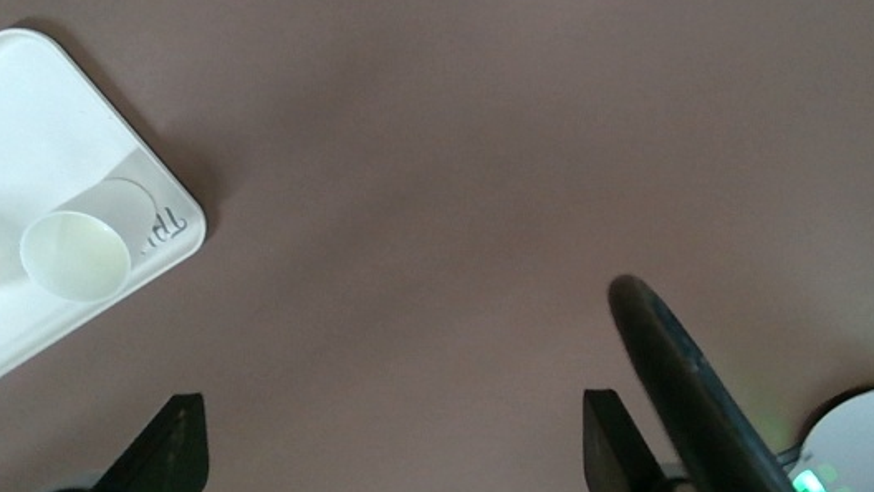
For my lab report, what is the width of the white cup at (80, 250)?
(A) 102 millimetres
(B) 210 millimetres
(A) 102 millimetres
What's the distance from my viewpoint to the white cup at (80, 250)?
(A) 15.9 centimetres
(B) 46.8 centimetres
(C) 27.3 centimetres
(B) 46.8 centimetres
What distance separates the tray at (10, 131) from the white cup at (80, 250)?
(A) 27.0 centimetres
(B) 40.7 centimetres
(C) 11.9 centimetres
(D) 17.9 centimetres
(C) 11.9 centimetres
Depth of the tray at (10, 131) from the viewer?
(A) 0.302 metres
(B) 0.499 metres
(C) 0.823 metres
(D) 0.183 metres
(B) 0.499 metres
